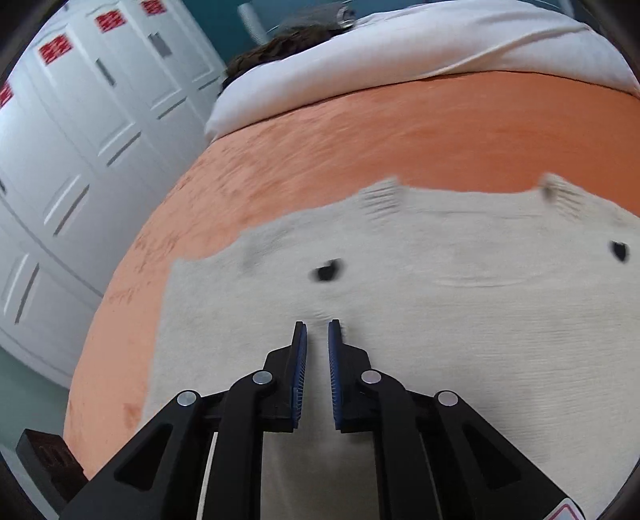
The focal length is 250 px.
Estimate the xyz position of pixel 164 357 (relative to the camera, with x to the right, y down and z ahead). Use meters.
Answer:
(-0.132, 0.074, 0.167)

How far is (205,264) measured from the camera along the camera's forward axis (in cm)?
21.2

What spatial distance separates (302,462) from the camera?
98 mm

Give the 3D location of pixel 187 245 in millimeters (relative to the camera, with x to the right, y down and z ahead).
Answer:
(-180, -31, 295)

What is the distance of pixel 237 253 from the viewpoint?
0.20 m

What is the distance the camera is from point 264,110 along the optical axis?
1.674 ft

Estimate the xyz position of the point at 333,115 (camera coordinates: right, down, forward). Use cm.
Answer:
(2.1, -27.3, 37.8)

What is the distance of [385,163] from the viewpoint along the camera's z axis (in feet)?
0.76

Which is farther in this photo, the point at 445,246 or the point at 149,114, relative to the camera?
the point at 149,114

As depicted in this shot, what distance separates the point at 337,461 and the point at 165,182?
53.28 inches

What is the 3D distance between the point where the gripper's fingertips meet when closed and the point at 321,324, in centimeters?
1.3

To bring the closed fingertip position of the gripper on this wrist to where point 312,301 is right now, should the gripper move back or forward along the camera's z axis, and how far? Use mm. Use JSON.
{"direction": "forward", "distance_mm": 25}

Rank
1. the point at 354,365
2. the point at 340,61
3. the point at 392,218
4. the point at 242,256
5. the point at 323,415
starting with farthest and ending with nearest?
the point at 340,61 → the point at 242,256 → the point at 392,218 → the point at 323,415 → the point at 354,365

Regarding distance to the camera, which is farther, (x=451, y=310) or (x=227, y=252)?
(x=227, y=252)

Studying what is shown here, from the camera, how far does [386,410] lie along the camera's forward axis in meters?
0.06

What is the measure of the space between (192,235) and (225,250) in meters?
0.13

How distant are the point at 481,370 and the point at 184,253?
0.33m

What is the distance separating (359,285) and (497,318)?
0.273ft

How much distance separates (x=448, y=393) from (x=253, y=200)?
0.930 feet

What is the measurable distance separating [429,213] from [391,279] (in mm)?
59

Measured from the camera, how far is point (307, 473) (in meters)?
0.09

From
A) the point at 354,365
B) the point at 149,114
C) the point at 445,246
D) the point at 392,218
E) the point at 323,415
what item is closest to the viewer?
the point at 354,365

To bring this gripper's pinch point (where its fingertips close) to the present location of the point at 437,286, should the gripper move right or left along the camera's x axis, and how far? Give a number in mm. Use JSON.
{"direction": "right", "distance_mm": 63}

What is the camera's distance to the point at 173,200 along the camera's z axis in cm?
44.4

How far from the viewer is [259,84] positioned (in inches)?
19.02

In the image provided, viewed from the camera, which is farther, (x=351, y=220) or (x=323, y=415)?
(x=351, y=220)

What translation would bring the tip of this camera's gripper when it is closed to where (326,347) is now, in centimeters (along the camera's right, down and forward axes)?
(0.1, 0.7, 0.4)
